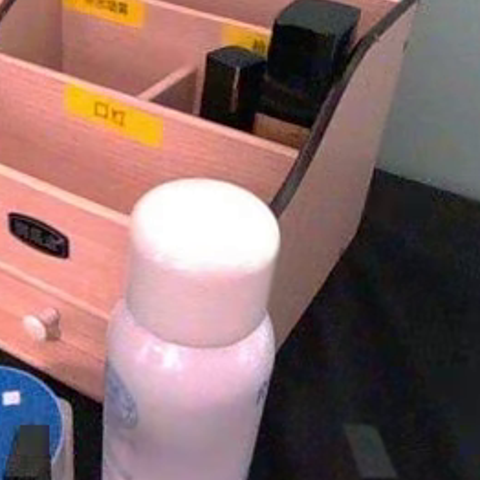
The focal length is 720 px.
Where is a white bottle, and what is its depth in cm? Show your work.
Location: (189, 347)
Endpoints: (107, 386), (264, 395)
Span in pixels = √((264 − 107)² + (395 − 386)²) = 157 px
Real span ≈ 4.0 cm
Distance = focal length × real span / span in pixels = 720 × 4.0 / 157 = 18.3 cm
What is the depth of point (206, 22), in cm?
33.3
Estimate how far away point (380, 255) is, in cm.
39.6
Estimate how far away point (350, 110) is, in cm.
29.3
